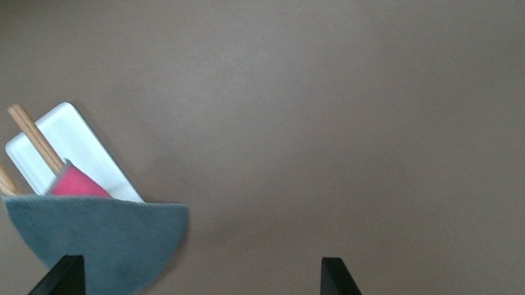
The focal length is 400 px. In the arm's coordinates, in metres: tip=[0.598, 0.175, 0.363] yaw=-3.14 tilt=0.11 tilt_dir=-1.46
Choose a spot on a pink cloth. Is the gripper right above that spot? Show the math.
Pink cloth: at (72, 182)
Going straight down, the gripper lands at: (226, 165)
Error right in the image ≈ -0.183 m
Error up in the image ≈ -0.011 m
Image right, in the arm's axes = (cos(yaw), sin(yaw)) = (cos(-3.14), sin(-3.14)) = (-1.000, -0.002)
Image up, in the arm's axes = (-sin(yaw), cos(yaw)) = (0.002, -1.000)
Move = error right · image right + error up · image up = -0.183 · (-1.000, -0.002) + (-0.011) · (0.002, -1.000) = (0.183, 0.011) m
New position = tip + move = (0.598, 0.175) + (0.183, 0.011) = (0.781, 0.186) m
Length of the move = √(0.183² + 0.011²) = 0.183 m
Lined up (within 0.02 m)? 0.183 ≥ 0.02, so no
